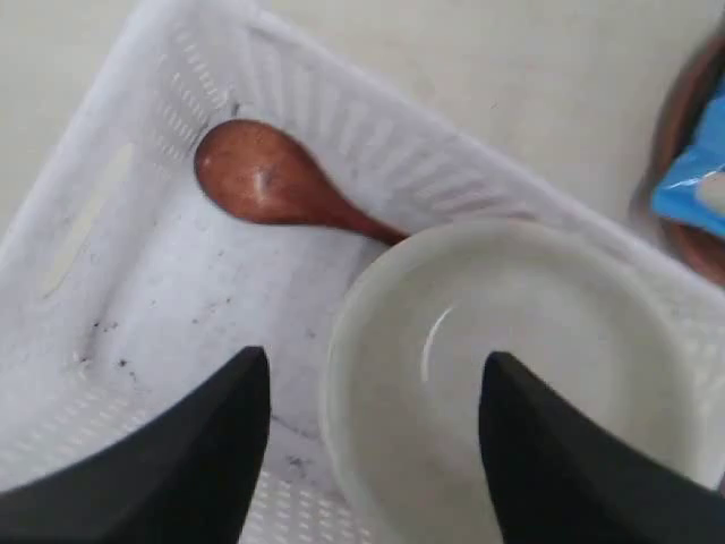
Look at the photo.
**Question:** How far does the spoon @ (x=266, y=175) lie from the point of view of this shot? Use a full sentence.
**Answer:** From the viewpoint of this photo, the spoon @ (x=266, y=175) is 227 millimetres away.

**Question:** need distance the bowl @ (x=487, y=306) to the spoon @ (x=266, y=175)
Use a full sentence.
**Answer:** Measured point to point, the bowl @ (x=487, y=306) and the spoon @ (x=266, y=175) are 106 millimetres apart.

**Question:** Depth check: is point (x=60, y=269) in front of the bowl @ (x=487, y=306) from the camera's point of view?
**Answer:** yes

**Question:** How far does point (x=478, y=230) sit from point (x=60, y=269)? Use a full sentence.
**Answer:** Measured in 3D, the distance from point (x=60, y=269) to point (x=478, y=230) is 138 millimetres.

**Question:** i need the depth for point (x=478, y=230)
Use a full sentence.
**Answer:** Looking through the camera, point (x=478, y=230) is about 193 millimetres away.

**Question:** how far apart point (x=266, y=117) and point (x=472, y=60)
Use a full sentence.
**Answer:** From point (x=266, y=117) to point (x=472, y=60) it is 94 millimetres.

**Question:** What distance is point (x=579, y=153) from the camera at? Use a full sentence.
**Answer:** The camera's distance to point (x=579, y=153) comes out to 256 millimetres.

